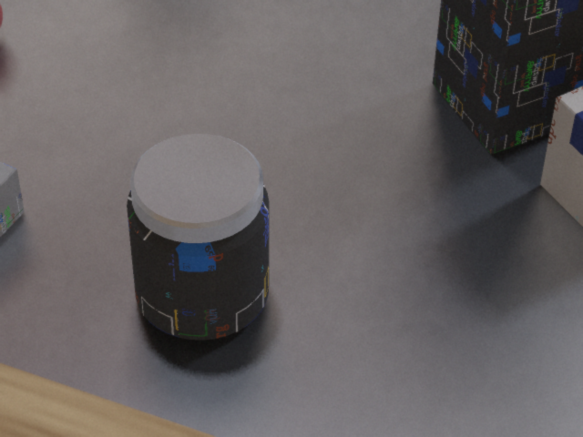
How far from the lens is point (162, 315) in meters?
0.833

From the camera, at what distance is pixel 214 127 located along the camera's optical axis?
3.161 feet

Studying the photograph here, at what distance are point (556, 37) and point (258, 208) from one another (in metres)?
0.223

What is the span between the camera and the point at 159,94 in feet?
3.227

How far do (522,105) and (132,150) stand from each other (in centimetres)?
23.9

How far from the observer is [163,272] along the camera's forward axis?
0.805 meters

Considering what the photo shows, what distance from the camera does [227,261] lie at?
2.619 feet

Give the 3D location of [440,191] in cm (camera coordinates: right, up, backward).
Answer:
(9.0, 1.6, -92.7)

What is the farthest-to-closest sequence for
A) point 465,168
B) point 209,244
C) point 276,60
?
point 276,60
point 465,168
point 209,244

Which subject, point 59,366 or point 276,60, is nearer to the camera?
point 59,366

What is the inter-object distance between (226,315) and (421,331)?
0.110 metres

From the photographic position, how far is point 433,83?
3.251 ft

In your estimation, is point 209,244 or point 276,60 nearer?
point 209,244

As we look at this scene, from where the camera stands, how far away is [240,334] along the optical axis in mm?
850

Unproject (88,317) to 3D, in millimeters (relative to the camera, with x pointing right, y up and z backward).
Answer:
(-113, -55, -858)

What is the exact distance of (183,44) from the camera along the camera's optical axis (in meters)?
1.017

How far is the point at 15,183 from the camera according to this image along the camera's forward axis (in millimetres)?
889

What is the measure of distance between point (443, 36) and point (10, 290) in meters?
0.308

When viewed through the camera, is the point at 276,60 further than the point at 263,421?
Yes

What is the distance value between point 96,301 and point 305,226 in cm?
13.2

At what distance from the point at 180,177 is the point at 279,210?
0.126 m

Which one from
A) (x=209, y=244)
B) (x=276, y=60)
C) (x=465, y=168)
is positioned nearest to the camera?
(x=209, y=244)

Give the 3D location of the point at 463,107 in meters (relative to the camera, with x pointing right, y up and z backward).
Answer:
(0.107, 0.069, -0.963)
